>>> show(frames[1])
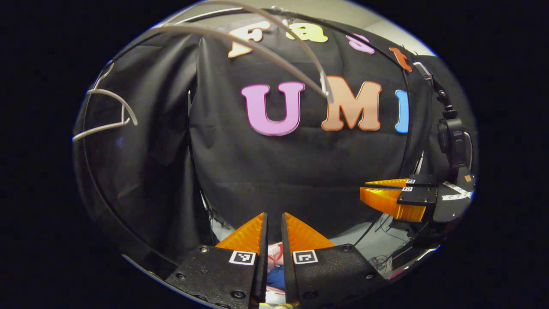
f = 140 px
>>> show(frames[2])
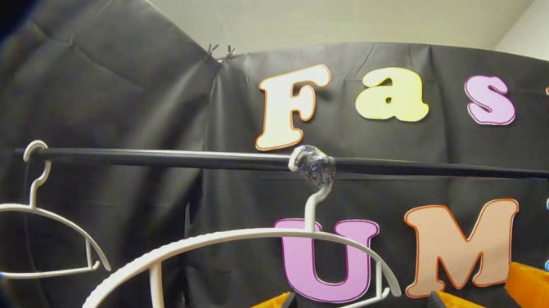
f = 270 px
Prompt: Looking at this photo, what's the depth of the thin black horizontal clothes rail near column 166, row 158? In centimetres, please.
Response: 24.6 cm.

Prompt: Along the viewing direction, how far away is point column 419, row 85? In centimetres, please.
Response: 76.0 cm.

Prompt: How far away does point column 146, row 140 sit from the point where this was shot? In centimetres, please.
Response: 87.9 cm.

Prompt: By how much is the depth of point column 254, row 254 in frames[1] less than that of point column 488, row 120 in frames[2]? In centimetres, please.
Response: 60.2 cm.

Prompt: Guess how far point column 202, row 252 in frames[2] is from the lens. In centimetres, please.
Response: 84.0 cm.

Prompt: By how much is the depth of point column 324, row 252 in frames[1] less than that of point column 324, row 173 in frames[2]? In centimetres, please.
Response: 19.9 cm.

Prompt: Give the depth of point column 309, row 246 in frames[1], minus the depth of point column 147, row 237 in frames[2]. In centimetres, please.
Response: -71.2 cm.

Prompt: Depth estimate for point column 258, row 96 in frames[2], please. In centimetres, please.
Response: 108.0 cm.

